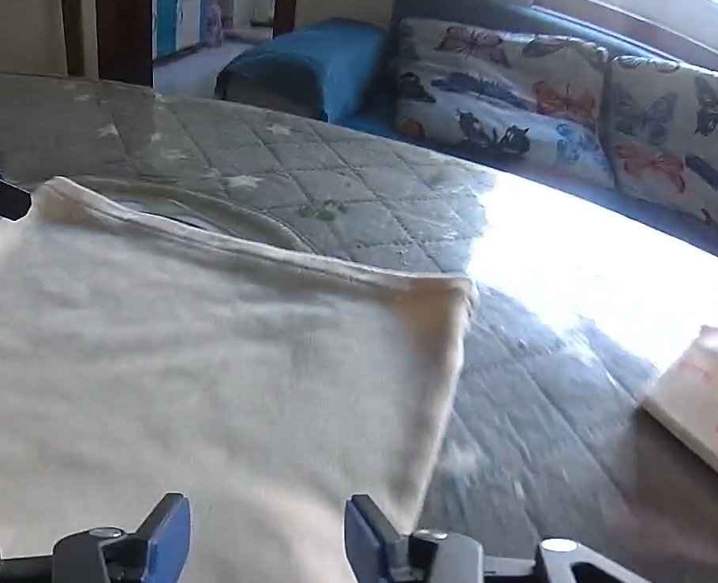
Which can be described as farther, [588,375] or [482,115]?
[482,115]

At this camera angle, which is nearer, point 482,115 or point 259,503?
point 259,503

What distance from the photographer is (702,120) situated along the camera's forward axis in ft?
4.773

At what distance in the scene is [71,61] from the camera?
2157 millimetres

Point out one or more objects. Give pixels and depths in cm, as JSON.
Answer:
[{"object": "grey quilted table cover", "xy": [267, 151], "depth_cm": 46.4}, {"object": "cream garment", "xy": [125, 387], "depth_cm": 23.6}]

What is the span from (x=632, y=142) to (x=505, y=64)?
42.1 centimetres

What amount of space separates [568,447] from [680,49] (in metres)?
2.159

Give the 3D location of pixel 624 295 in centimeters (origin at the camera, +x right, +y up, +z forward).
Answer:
(18.2, 0.2, 37.3)

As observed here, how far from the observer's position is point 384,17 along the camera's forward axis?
181.6 centimetres

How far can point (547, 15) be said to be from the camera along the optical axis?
5.251 feet

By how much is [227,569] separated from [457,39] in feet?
5.449

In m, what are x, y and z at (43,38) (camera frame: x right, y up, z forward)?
(-1.289, 1.140, 2.086)

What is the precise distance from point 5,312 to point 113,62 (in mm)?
2381

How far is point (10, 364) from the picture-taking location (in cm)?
23.4

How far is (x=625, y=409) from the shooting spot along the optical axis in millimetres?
282

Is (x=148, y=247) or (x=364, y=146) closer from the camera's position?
(x=148, y=247)

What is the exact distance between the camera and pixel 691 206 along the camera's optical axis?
1487mm

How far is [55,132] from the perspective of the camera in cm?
45.6
